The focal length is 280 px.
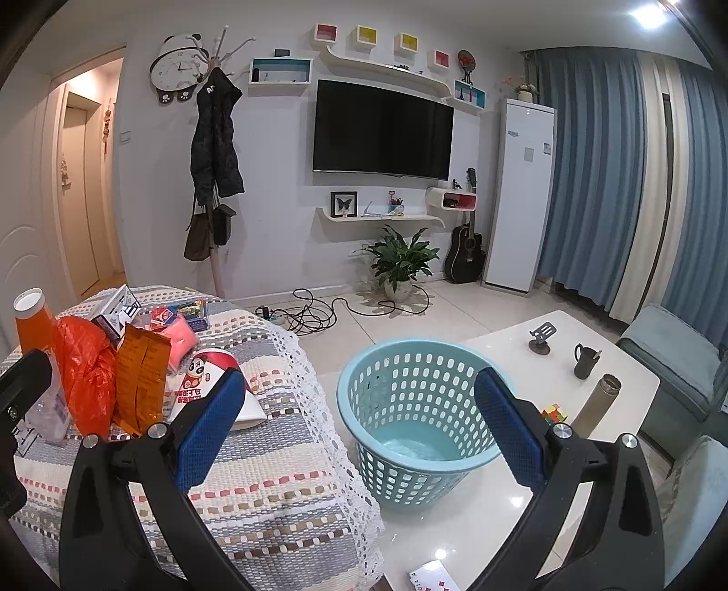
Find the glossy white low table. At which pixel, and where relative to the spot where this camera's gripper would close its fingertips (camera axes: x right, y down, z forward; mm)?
[501,500], offset (272, 370, 263)

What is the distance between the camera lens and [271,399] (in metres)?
0.252

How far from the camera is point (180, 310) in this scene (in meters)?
0.347

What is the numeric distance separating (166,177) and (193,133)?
12.29 inches

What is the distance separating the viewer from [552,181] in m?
1.836

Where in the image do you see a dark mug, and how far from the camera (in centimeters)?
[585,362], 69.9 centimeters

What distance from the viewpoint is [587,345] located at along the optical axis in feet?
2.914

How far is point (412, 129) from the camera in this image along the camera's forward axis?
1752mm

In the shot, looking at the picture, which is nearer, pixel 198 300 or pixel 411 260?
pixel 198 300

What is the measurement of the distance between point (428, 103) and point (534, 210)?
4.032ft

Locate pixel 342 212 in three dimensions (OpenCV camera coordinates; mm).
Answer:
(-138, -562, 1854)

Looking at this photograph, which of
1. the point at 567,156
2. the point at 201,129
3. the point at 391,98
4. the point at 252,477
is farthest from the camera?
the point at 567,156

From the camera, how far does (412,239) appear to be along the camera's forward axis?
1.989 metres

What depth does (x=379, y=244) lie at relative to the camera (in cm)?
197.4

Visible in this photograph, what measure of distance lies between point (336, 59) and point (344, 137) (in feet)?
1.877

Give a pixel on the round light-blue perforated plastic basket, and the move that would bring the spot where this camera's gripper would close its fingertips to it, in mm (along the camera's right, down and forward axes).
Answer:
(410, 409), offset (95, 198, 407)

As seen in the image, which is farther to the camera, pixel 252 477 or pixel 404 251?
pixel 404 251

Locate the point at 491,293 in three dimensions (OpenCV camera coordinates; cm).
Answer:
(112.5, -1.7, 227.9)

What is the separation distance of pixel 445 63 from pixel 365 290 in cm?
203.0

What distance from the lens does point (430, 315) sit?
1917mm
